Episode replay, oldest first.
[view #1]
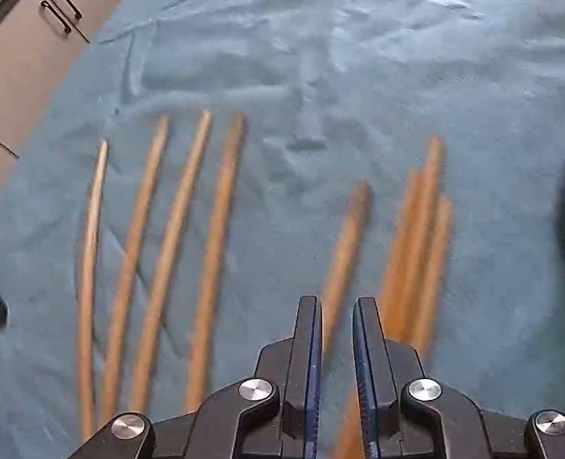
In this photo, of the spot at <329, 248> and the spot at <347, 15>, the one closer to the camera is the spot at <329, 248>.
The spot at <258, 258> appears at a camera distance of 19.7 cm.
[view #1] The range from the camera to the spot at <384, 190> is 18.5 cm.
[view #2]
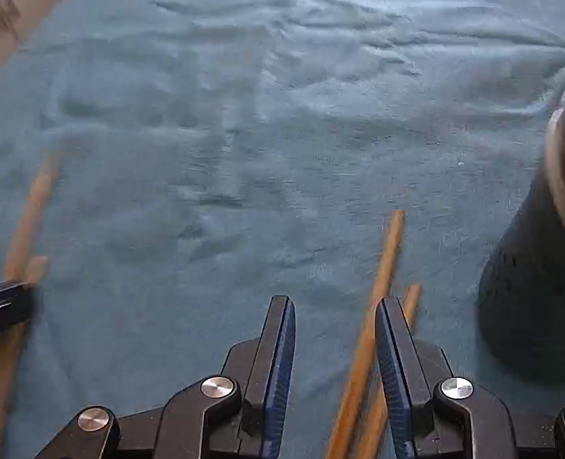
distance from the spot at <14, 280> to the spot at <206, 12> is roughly 24.0 cm
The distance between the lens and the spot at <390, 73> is 22.5 cm.
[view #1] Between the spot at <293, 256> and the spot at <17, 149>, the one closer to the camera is the spot at <293, 256>.
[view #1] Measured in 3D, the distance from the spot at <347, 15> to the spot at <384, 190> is 14.1 cm.
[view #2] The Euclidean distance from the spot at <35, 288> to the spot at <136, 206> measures 7.6 cm.
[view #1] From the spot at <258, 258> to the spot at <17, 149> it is 97.4 cm.
